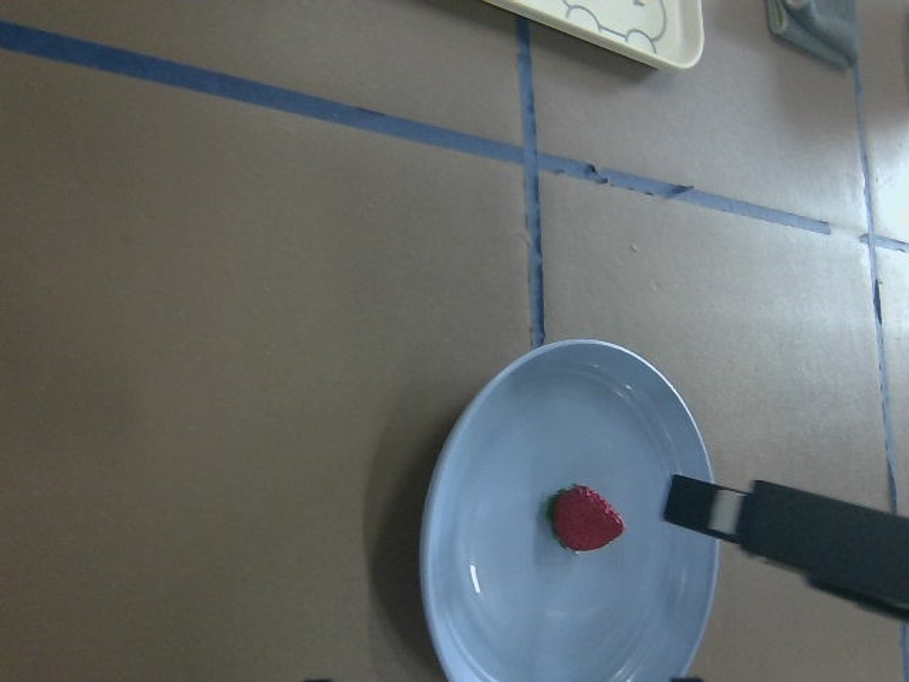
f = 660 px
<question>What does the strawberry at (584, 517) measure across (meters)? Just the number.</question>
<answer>0.031</answer>
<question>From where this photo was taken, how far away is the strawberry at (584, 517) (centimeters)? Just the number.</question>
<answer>33.6</answer>
